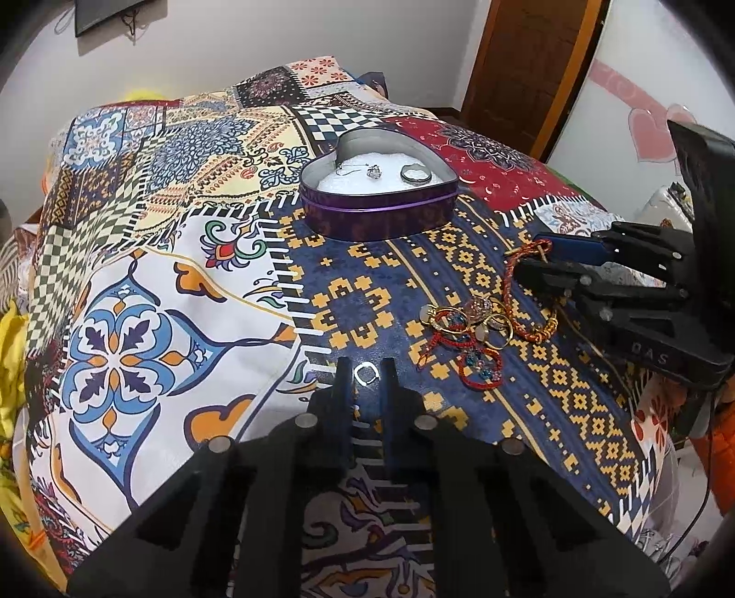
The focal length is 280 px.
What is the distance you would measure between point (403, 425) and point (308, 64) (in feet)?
2.546

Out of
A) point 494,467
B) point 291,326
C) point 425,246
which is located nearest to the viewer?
point 494,467

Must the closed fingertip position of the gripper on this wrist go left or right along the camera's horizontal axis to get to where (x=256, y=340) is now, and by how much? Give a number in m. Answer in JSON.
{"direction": "left", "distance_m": 0.053}

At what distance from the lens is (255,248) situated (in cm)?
16.6

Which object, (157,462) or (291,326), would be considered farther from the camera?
(291,326)

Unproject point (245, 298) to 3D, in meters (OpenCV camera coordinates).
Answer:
(-0.067, 0.001, 0.143)

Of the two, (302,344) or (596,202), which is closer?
(302,344)

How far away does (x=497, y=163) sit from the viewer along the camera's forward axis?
0.232m

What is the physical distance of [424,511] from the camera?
0.080 metres

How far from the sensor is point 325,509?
0.226 feet

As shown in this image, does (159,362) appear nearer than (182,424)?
No

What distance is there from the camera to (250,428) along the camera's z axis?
0.273 feet

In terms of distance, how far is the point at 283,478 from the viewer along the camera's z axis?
0.055 metres

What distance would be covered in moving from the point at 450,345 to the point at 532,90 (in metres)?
1.882

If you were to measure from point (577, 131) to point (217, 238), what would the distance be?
122.4cm

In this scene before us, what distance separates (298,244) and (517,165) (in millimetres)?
227

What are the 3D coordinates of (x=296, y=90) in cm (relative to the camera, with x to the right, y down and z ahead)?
(-16.1, -45.6, 48.9)

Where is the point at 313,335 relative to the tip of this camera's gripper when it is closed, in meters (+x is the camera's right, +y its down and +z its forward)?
(-0.026, -0.016, 0.003)

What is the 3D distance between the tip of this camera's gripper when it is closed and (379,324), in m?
0.023

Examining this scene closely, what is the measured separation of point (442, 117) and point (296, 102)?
1754mm

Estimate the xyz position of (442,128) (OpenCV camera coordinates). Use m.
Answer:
(0.083, -0.188, 0.270)

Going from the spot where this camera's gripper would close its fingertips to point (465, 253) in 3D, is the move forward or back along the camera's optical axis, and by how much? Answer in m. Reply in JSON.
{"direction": "forward", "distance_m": 0.036}

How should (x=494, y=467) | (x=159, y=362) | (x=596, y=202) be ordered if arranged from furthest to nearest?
(x=596, y=202) → (x=159, y=362) → (x=494, y=467)

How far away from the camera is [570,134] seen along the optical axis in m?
0.760

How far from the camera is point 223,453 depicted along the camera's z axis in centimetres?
6.1

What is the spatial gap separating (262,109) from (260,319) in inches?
11.05

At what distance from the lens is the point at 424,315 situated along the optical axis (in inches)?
5.55
